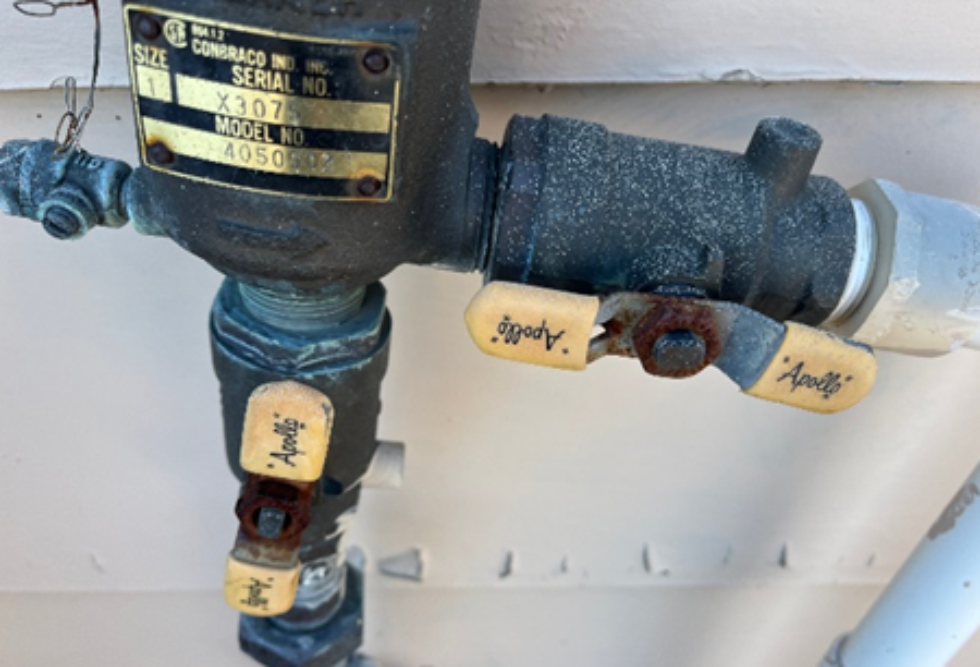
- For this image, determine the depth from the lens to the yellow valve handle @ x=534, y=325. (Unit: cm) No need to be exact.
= 32
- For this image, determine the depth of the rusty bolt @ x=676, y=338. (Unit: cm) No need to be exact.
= 32
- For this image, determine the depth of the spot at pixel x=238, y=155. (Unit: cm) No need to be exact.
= 30
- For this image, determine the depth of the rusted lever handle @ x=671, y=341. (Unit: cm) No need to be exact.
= 32
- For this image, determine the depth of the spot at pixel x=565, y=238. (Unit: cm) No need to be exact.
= 33
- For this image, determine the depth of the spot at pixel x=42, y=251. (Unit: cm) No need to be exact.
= 43
